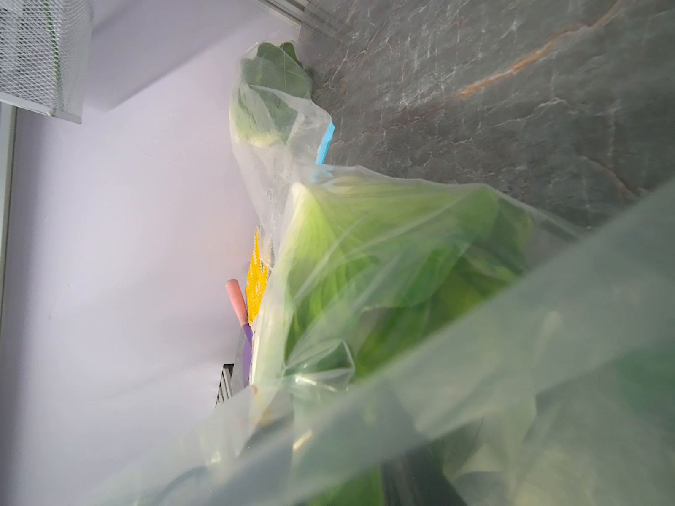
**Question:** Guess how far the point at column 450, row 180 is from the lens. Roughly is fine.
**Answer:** 0.19 metres.

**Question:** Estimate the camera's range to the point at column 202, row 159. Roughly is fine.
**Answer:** 0.52 metres.

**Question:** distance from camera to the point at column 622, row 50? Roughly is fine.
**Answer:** 0.12 metres.

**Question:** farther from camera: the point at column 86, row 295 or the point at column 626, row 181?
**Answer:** The point at column 86, row 295.

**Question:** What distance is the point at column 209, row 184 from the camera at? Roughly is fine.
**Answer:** 0.53 metres.

